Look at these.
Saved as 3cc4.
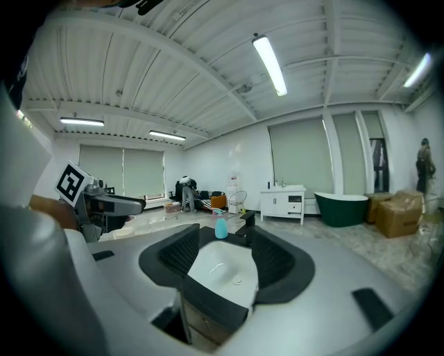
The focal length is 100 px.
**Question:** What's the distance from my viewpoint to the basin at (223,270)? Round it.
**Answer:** 45 cm

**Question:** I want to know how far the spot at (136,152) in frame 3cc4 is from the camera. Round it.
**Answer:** 343 cm

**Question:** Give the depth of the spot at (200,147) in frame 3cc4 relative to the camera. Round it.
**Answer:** 434 cm

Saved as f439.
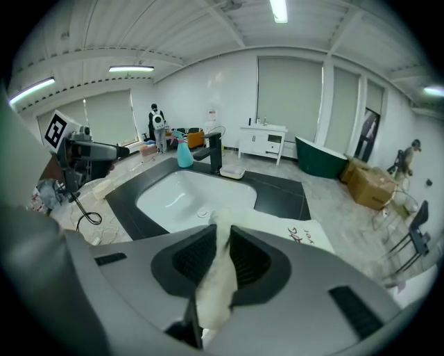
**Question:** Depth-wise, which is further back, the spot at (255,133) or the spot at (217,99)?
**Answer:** the spot at (217,99)

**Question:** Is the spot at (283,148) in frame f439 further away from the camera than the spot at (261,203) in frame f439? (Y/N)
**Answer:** Y

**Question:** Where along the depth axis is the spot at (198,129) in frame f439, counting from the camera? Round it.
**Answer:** 316 cm

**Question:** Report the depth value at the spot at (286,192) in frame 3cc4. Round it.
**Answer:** 203 cm

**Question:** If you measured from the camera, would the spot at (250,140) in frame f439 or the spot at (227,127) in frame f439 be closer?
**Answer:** the spot at (250,140) in frame f439

